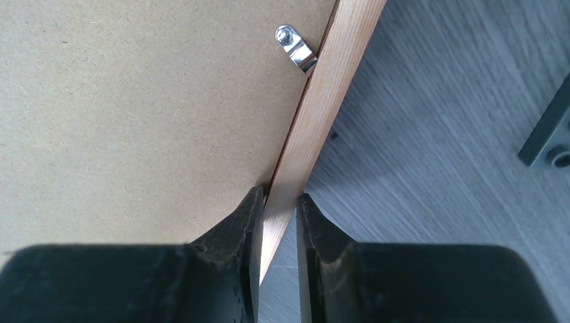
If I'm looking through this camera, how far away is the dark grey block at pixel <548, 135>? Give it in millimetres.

The dark grey block at pixel <548, 135> sits about 121 mm away.

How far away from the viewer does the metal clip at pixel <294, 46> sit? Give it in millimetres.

114 mm from the camera.

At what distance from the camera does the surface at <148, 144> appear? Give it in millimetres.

Somewhere near 147 mm.

